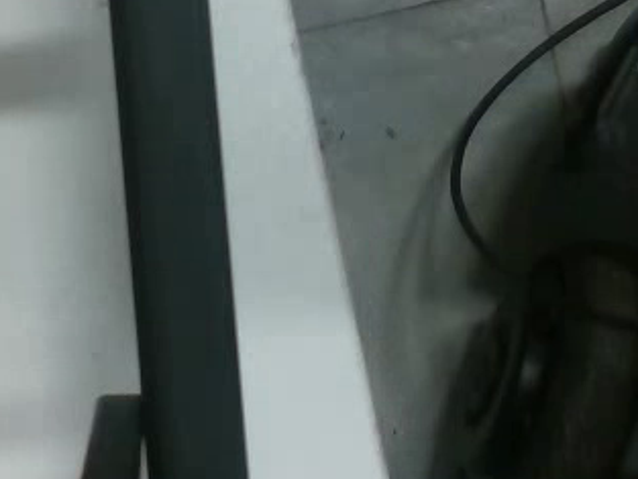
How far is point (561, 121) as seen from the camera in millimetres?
855

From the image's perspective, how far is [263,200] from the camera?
0.258m

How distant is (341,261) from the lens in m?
0.259

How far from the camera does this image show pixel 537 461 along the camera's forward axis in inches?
29.26

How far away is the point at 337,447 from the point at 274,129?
0.222 feet

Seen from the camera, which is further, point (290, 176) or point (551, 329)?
point (551, 329)

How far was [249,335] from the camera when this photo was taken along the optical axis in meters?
0.258

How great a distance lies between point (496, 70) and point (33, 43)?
0.628 meters

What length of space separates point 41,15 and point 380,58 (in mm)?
605

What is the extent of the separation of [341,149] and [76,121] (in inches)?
23.41

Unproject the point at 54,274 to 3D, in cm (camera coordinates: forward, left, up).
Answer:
(25.5, 5.5, -0.7)

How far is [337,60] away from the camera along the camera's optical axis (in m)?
0.844

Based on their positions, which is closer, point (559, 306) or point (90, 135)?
point (90, 135)

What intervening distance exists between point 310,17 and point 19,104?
60.4 cm

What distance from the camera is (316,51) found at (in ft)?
2.768

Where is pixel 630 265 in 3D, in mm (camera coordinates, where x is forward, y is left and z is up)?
(754, -183, -15)

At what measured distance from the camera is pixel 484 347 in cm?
85.0

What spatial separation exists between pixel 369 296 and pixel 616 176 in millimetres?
180

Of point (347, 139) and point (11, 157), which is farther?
point (347, 139)

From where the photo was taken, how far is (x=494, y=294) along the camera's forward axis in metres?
0.851

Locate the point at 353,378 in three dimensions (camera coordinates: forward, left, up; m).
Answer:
(0.259, -0.007, -0.029)
